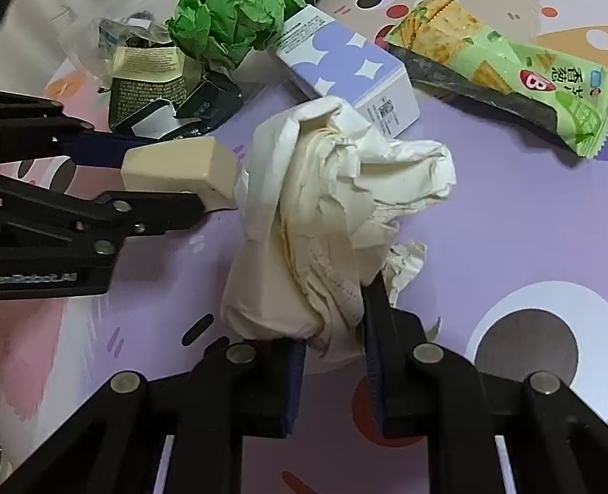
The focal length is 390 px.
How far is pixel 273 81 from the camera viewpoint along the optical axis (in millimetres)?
221

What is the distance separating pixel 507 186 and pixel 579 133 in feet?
0.129

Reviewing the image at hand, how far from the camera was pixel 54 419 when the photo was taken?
0.650ft

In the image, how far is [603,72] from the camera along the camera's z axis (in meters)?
0.131

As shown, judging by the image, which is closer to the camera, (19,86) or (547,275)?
(547,275)

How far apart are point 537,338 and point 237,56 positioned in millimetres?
175

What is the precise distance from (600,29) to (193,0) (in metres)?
0.219

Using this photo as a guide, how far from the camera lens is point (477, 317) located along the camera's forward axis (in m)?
0.134

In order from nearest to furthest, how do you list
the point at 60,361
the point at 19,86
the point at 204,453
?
the point at 204,453, the point at 60,361, the point at 19,86

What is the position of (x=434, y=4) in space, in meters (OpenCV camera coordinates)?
(0.068, -0.126, 0.165)

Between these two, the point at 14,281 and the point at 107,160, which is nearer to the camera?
the point at 14,281

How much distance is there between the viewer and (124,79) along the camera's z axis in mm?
194

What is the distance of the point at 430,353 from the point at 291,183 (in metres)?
0.056

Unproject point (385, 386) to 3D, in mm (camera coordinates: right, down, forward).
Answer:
(17, 31, 79)

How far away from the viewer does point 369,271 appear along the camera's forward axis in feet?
0.361

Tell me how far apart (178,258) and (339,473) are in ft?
0.433

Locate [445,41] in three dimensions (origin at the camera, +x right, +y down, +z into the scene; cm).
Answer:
(6.7, -9.6, 15.5)

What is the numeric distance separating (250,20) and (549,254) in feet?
0.510

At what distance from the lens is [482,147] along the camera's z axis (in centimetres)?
15.5

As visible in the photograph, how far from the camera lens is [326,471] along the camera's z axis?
5.35 inches

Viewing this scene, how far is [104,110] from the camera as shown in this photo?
0.299 metres

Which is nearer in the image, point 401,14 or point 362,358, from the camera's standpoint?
point 362,358

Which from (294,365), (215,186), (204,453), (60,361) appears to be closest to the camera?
(204,453)
